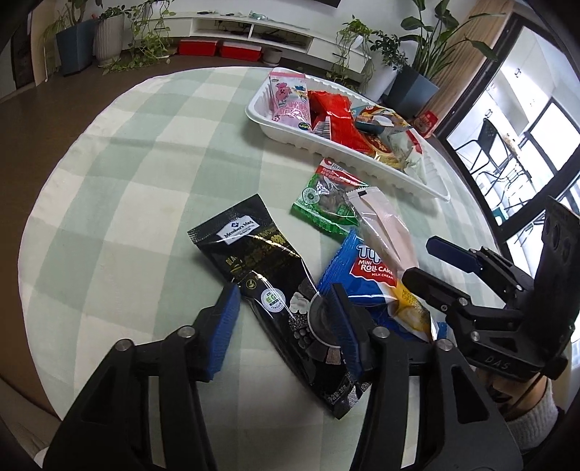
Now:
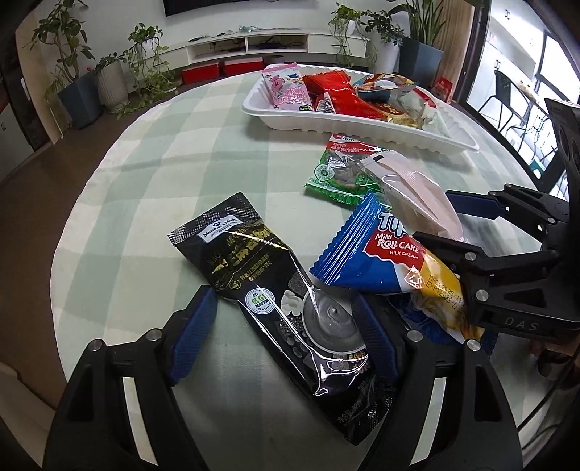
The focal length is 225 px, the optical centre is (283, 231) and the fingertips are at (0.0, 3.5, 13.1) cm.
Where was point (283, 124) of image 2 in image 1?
[280, 137]
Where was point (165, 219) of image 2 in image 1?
[154, 211]
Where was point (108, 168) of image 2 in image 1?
[96, 136]
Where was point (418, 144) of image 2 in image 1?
[396, 183]
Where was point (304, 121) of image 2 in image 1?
[302, 140]
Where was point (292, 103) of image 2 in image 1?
[293, 117]
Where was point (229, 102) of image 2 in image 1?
[229, 96]
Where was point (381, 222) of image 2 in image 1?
[360, 251]
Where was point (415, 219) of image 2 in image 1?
[382, 255]
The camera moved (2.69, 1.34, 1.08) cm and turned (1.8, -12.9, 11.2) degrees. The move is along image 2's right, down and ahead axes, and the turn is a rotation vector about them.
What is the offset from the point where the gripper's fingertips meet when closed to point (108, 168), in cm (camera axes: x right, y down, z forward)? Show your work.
In image 1: (96, 136)
Lens distortion: too large to triangulate
Estimated depth: about 18.7 cm
Right of the camera: about -19.4 cm
Down from the camera: about -7.0 cm
Offset = (right, down, depth) - fingertips = (-19.4, -7.0, 18.7) - (0.0, 3.5, 13.1) = (-19.4, -10.5, 5.6) cm
Would closing now pinch that exact spot? no
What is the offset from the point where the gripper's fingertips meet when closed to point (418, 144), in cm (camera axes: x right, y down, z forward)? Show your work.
In image 1: (396, 183)
Lens distortion: too large to triangulate
Estimated depth: about 19.4 cm
Right of the camera: about 14.4 cm
Down from the camera: about -9.2 cm
Offset = (right, down, depth) - fingertips = (14.4, -9.2, 19.4) - (0.0, 3.5, 13.1) = (14.4, -12.7, 6.3) cm
Would closing now pinch that exact spot? no
